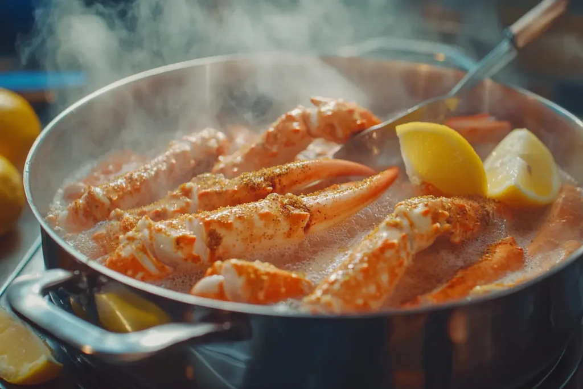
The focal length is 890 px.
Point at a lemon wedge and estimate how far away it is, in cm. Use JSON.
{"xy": [441, 159], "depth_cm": 58.7}
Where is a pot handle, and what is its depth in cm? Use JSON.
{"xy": [92, 334], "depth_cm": 42.0}
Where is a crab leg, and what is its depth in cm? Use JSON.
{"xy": [238, 228], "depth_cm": 53.1}
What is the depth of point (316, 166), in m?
0.61
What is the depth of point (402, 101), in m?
0.78
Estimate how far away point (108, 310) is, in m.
0.47
